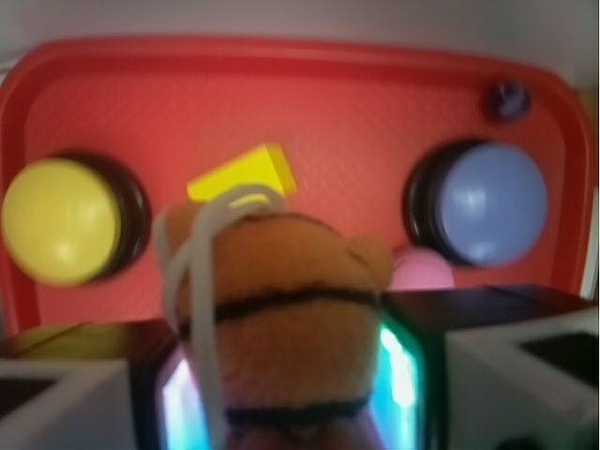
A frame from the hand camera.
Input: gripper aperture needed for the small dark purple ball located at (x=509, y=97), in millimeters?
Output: 24mm
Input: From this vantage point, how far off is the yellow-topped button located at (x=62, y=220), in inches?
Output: 6.4in
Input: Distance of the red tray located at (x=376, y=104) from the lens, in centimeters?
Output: 19.2cm
